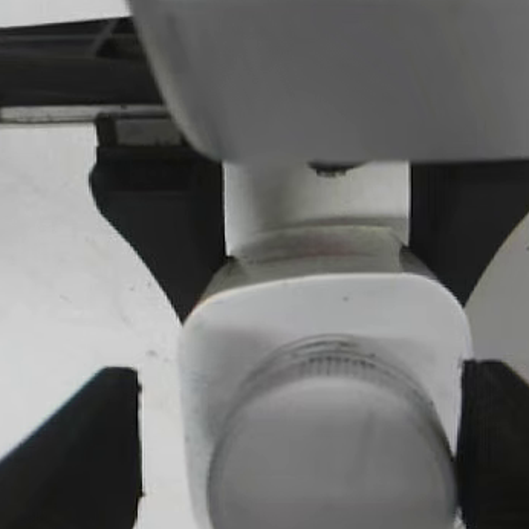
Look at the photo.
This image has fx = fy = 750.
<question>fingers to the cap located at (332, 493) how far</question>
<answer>approx 1.3 cm</answer>
